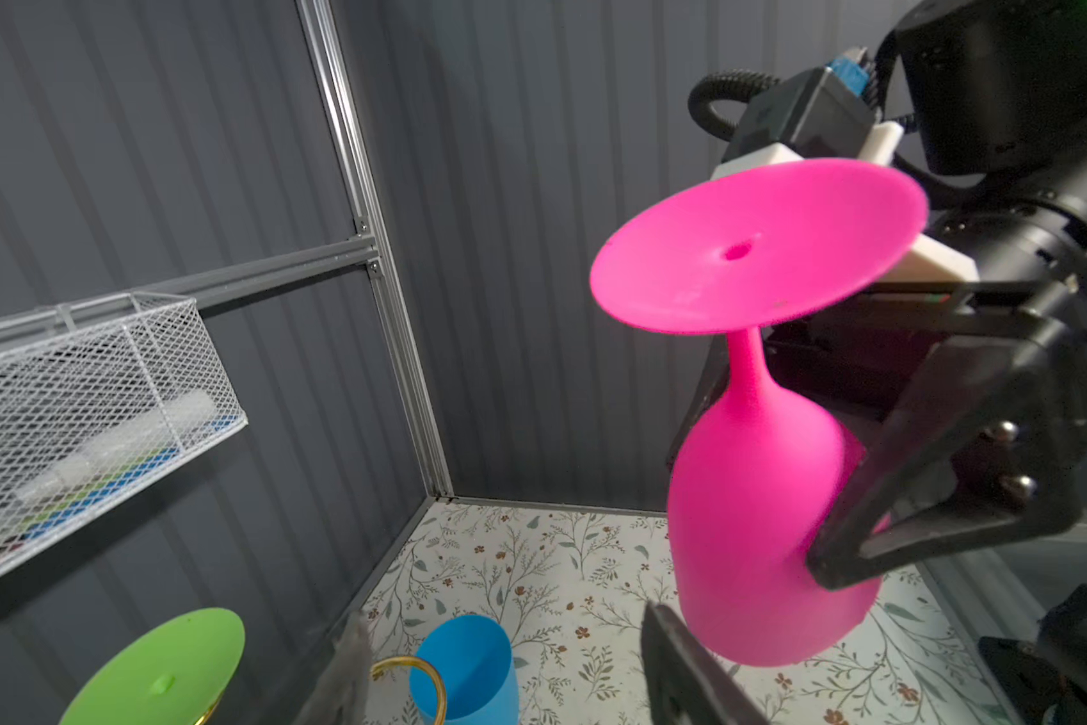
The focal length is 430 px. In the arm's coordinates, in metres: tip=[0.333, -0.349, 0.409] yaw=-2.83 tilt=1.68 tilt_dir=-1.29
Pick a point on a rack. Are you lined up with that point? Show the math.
Rack: at (54, 407)
Going straight down, the gripper lands: below the picture
Offset right in the picture ≈ -0.300 m
Offset up in the picture ≈ 0.201 m
Picture right, in the arm's axes = (cos(yaw), sin(yaw)) = (cos(-2.83), sin(-2.83)) = (-0.952, -0.307)
Picture up, in the arm's axes = (-sin(yaw), cos(yaw)) = (0.307, -0.952)
Move = offset right × picture right + offset up × picture up = -0.300 × (-0.952, -0.307) + 0.201 × (0.307, -0.952) = (0.347, -0.099) m
New position = tip + move = (0.333, -0.349) + (0.347, -0.099) = (0.680, -0.448) m
Length of the move = √(0.347² + (-0.099)²) = 0.361 m
Lined up (within 0.02 m)? 0.361 ≥ 0.02, so no
